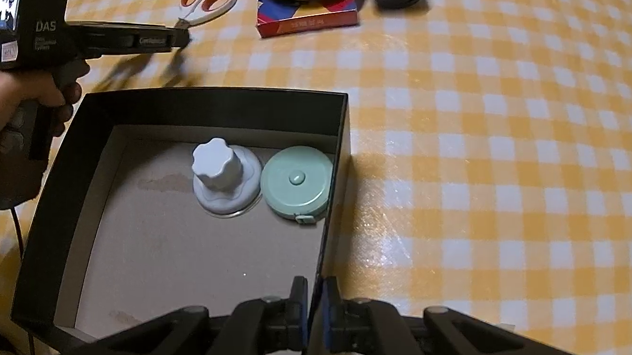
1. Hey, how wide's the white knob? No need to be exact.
3cm wide.
